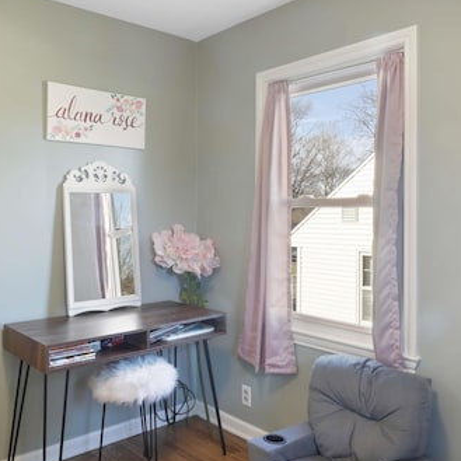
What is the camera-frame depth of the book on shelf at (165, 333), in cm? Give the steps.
Edges: (148, 339), (183, 326)
Actual size parallel to the image plane: about 20.0 cm
Apparent size = sqrt((183 - 148)^2 + (339 - 326)^2) = 37 px
Focal length: about 490 px
Distance = focal length * actual size / apparent size = 490 * 20.0 / 37 = 264.9 cm
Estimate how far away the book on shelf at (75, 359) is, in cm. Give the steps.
Edges: (49, 364), (96, 355)
Actual size parallel to the image plane: about 22.3 cm
Apparent size = sqrt((96 - 49)^2 + (364 - 355)^2) = 48 px
Distance = focal length * actual size / apparent size = 490 * 22.3 / 48 = 227.6 cm
